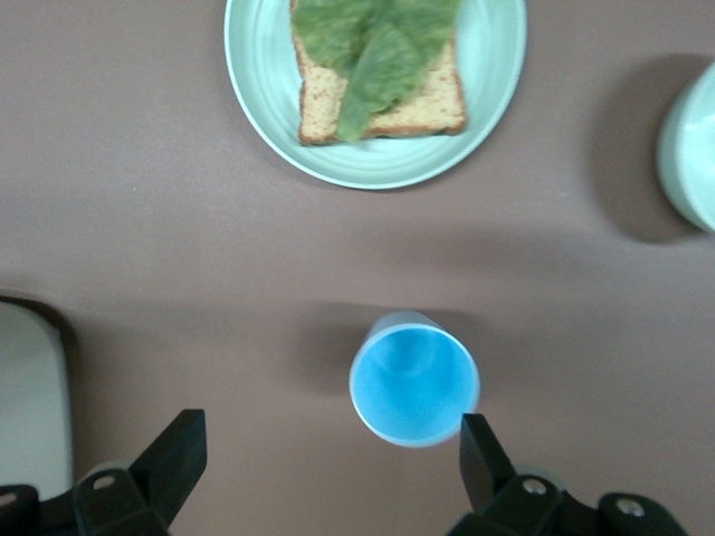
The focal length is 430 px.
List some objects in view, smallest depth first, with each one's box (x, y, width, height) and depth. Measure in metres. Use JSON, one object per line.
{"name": "green lettuce leaf", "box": [293, 0, 167, 142], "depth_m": 0.269}
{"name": "bread slice", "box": [292, 34, 175, 111], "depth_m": 0.291}
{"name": "light green plate", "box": [225, 0, 301, 190], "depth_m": 0.303}
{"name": "blue plastic cup", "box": [350, 310, 129, 138], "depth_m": 0.334}

